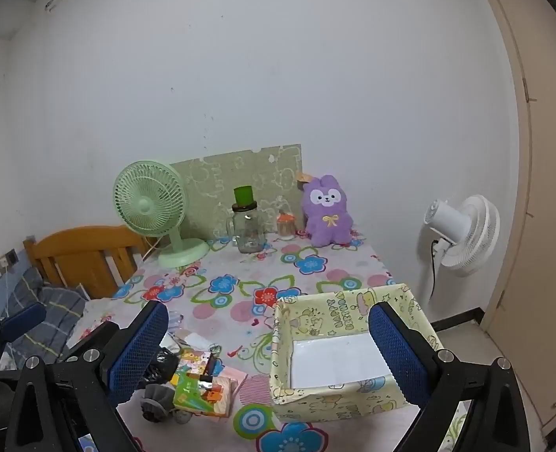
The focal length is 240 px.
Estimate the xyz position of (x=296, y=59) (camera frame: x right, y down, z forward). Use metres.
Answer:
(0.063, -0.522, 0.629)

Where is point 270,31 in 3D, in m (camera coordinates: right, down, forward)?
(-0.016, -0.620, 0.590)

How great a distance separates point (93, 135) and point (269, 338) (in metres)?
0.93

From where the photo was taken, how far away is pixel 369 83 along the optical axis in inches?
25.67

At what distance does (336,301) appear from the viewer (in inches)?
12.85

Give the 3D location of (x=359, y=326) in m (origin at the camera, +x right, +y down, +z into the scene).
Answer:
(0.128, 0.154, 0.337)

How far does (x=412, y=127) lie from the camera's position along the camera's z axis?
698mm

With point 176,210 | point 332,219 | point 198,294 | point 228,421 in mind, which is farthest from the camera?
point 332,219

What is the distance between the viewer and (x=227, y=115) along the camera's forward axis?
693 mm

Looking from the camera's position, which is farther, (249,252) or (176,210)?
(249,252)

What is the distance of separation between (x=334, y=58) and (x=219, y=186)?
0.57m

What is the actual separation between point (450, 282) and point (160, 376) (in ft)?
3.97

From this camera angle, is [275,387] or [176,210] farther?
[176,210]

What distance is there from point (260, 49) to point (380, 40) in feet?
1.33

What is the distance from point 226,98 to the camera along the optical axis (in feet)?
2.21

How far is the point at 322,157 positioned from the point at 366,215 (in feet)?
0.84

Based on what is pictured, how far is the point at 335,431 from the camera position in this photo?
0.21 meters

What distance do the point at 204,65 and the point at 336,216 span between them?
2.057 feet

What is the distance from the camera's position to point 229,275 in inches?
23.56

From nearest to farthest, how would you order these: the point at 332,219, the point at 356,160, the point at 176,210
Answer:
the point at 176,210
the point at 332,219
the point at 356,160

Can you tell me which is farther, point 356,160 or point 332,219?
point 356,160

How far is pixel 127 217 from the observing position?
22.69 inches

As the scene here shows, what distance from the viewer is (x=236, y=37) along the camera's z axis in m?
0.59
